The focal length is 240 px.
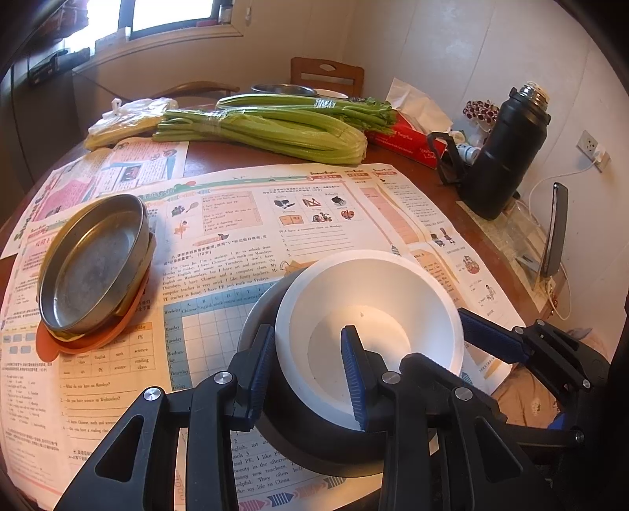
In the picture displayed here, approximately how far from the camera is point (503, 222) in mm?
395

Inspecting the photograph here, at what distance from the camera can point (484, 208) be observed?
36.5cm

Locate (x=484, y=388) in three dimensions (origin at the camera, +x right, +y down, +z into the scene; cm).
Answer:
(17.5, 12.0, 17.6)

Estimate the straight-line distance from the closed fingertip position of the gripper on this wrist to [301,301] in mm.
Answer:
18

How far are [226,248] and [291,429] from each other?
0.555ft

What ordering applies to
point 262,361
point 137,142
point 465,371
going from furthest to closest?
point 137,142 → point 465,371 → point 262,361

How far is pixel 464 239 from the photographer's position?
1.036 ft

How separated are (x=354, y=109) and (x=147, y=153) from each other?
38.0 cm

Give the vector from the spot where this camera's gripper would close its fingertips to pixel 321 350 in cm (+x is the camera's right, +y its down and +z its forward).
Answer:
(0.7, 1.6, 1.8)

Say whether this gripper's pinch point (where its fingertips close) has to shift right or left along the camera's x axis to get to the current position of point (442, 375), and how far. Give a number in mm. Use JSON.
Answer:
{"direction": "right", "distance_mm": 56}

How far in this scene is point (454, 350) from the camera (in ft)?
0.379

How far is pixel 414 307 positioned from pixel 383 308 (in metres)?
0.023

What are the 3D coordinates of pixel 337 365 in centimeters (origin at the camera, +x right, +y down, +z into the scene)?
(1.7, 6.1, 14.5)

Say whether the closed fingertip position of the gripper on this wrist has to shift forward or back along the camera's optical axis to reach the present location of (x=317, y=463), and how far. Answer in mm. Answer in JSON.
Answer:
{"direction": "back", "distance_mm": 33}

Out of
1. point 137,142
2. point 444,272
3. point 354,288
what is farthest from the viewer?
point 137,142

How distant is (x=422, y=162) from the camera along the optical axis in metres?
0.452

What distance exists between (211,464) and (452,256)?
1.067ft

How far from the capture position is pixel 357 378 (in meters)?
0.082

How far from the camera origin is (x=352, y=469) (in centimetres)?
9.7

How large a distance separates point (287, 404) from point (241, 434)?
0.173 feet

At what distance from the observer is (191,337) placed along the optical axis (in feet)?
0.541

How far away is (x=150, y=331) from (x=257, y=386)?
0.135 m

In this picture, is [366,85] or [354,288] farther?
[366,85]

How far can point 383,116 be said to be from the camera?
344 mm

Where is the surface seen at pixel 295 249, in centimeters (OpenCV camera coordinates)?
(-1.5, -1.9, 23.5)

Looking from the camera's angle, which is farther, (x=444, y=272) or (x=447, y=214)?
(x=447, y=214)

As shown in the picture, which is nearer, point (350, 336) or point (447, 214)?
point (350, 336)
